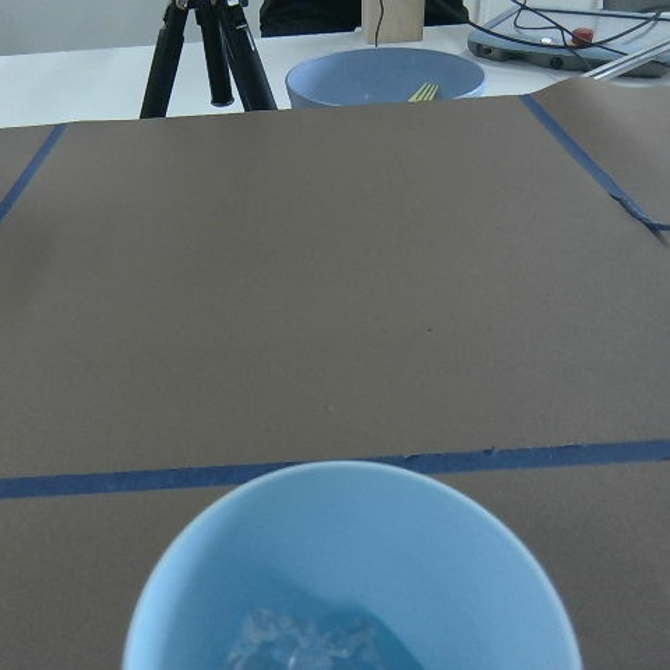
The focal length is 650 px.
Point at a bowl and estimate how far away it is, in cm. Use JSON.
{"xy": [374, 76], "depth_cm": 71.3}
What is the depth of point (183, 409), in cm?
27.7
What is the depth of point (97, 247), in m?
0.389
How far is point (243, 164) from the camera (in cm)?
47.5
